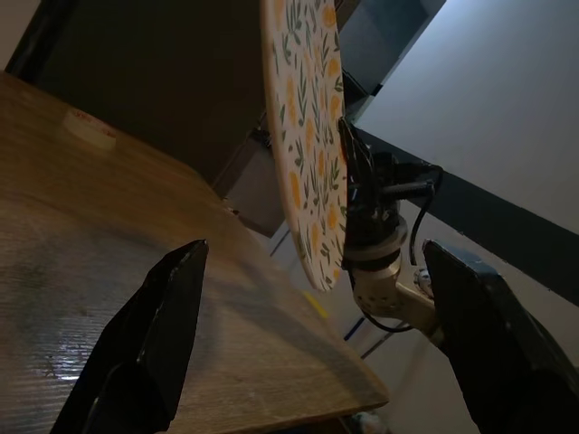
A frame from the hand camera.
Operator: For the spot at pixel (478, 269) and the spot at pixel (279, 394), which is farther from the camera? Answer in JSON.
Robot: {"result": "spot at pixel (279, 394)"}
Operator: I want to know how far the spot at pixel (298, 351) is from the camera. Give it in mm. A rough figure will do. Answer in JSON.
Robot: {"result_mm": 389}
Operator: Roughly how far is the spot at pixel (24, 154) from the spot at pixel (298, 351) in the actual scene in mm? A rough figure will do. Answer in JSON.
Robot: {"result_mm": 362}
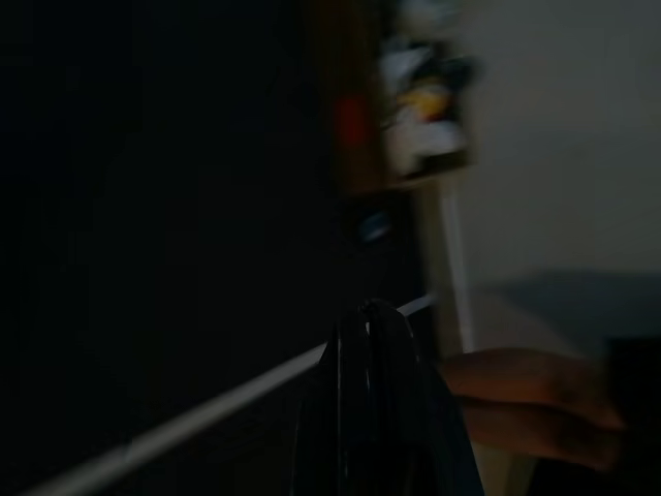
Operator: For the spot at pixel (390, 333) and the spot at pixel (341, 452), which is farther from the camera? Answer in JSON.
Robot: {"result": "spot at pixel (390, 333)"}
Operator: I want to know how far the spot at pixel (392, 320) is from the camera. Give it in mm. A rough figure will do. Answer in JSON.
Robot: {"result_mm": 93}
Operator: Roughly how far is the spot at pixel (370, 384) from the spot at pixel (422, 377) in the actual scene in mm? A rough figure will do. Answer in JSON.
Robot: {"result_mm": 11}
